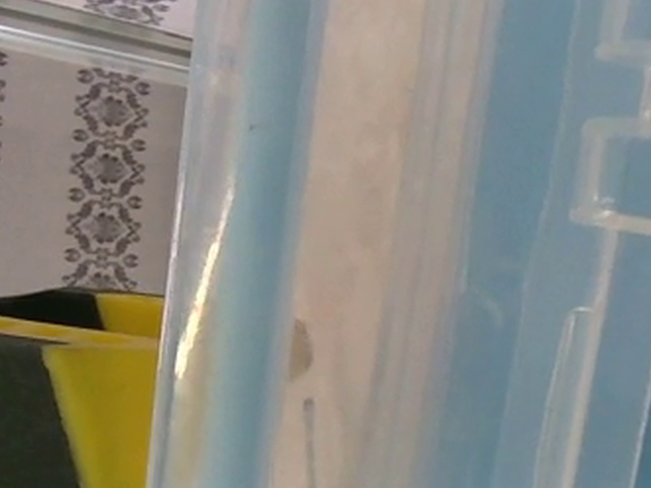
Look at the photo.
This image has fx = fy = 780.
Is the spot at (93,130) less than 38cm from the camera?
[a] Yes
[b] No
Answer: [b]
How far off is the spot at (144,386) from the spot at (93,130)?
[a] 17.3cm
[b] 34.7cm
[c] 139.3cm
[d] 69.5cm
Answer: [d]
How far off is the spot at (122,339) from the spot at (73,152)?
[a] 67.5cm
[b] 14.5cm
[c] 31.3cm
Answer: [a]
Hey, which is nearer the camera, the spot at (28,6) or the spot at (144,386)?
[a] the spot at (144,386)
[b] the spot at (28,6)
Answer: [a]
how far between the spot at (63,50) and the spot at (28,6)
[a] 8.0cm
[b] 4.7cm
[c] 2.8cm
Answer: [b]
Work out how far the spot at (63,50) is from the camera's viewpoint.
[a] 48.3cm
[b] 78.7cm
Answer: [b]
